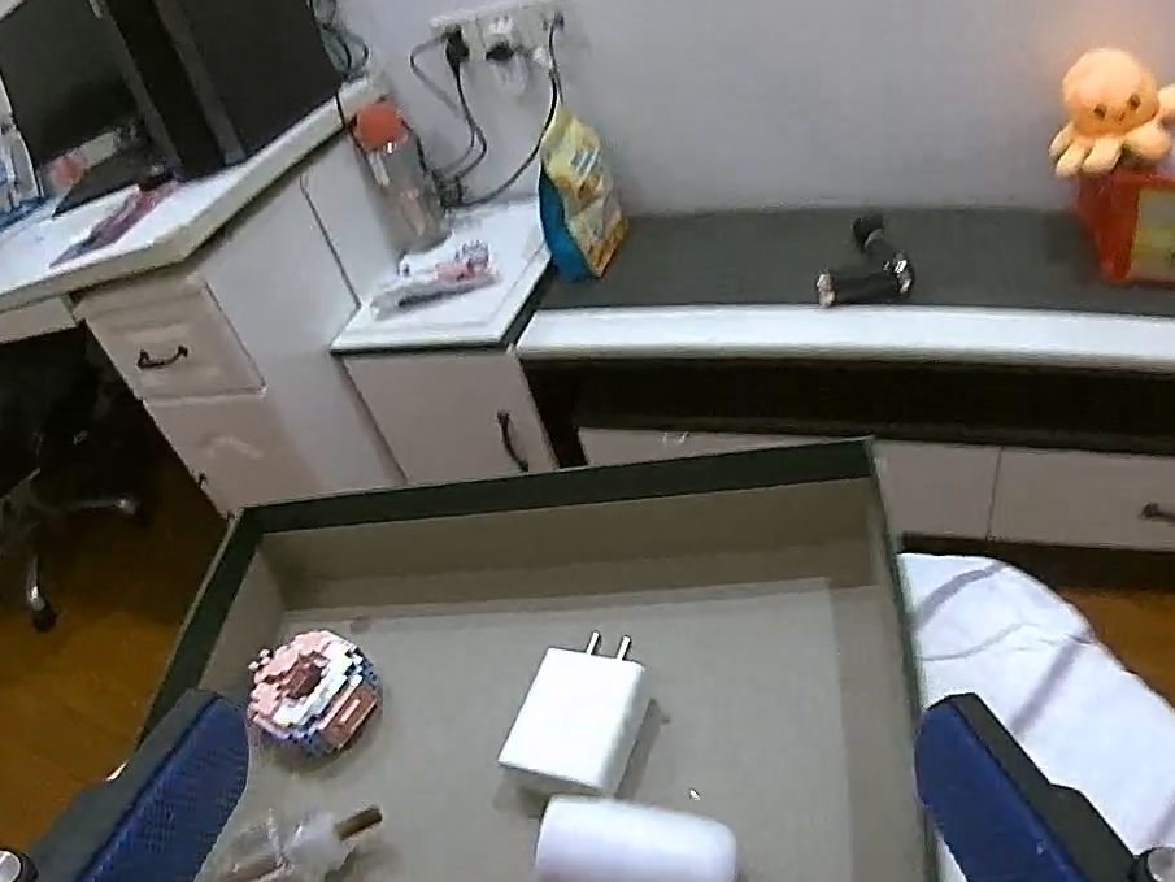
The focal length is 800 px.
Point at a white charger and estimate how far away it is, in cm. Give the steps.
Position in the image: (582, 712)
Edge pixels: (549, 797), (607, 655)
Span in the image = √((607 − 549)² + (797 − 655)²) = 153 px
Actual span ≈ 5.5 cm
Distance from the camera = focal length × actual span / span in the image = 800 × 5.5 / 153 = 28.8 cm
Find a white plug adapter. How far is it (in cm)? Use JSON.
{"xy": [638, 872], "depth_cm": 19.7}
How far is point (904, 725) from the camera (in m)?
0.23
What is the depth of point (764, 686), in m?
0.28
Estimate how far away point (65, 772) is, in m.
1.24
